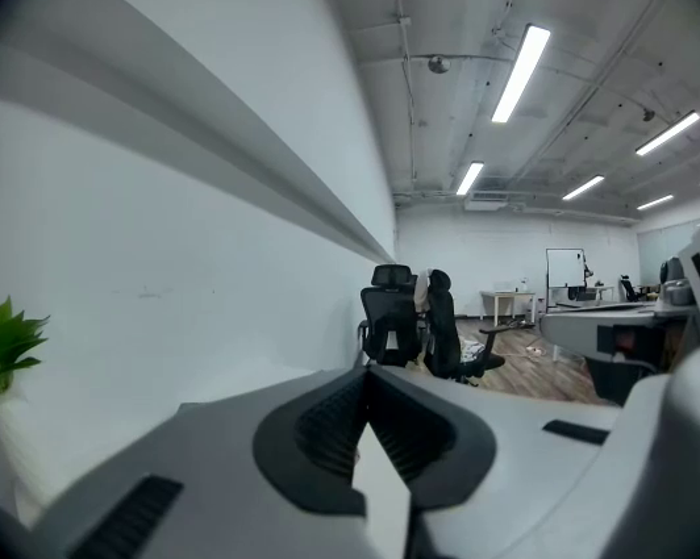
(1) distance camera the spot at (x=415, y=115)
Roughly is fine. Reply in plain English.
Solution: Roughly 2.1 m from the viewpoint.
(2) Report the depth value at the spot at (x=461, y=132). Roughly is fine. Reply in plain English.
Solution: It's about 2.3 m away.
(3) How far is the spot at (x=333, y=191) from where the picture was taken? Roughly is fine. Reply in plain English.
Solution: 0.9 m or so.
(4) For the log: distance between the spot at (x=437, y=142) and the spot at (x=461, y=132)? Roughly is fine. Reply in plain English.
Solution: Around 0.4 m.
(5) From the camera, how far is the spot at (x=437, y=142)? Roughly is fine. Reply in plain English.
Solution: Estimated at 2.6 m.
